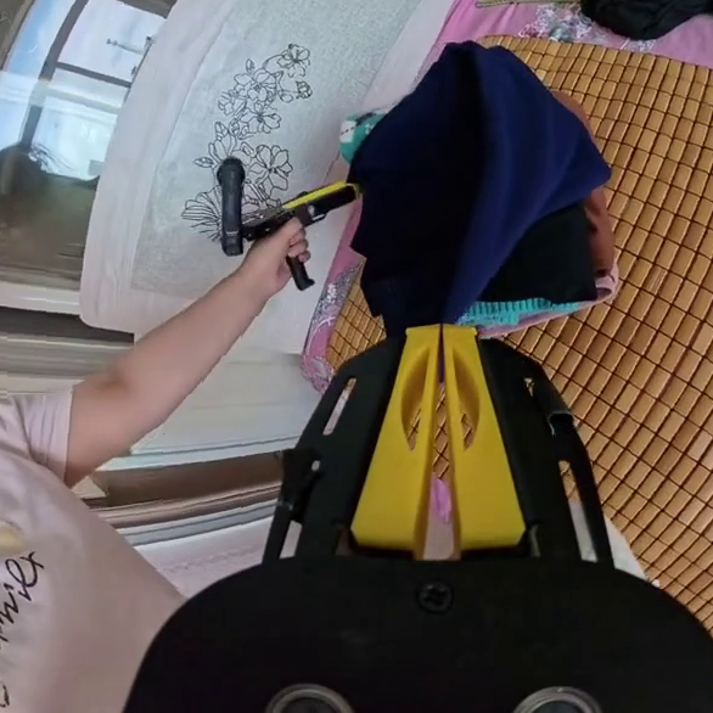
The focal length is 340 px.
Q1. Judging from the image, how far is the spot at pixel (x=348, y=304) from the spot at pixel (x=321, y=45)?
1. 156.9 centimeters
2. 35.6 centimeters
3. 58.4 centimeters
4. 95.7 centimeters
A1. 3

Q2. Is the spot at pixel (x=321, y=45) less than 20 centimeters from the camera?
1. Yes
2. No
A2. 2

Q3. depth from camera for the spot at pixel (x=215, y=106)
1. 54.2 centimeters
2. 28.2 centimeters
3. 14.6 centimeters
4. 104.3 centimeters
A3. 1

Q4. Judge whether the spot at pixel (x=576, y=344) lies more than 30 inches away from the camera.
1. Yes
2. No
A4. 2

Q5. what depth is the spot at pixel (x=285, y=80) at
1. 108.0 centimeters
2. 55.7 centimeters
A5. 2

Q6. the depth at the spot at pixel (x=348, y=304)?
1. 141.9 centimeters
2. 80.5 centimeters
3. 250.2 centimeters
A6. 2

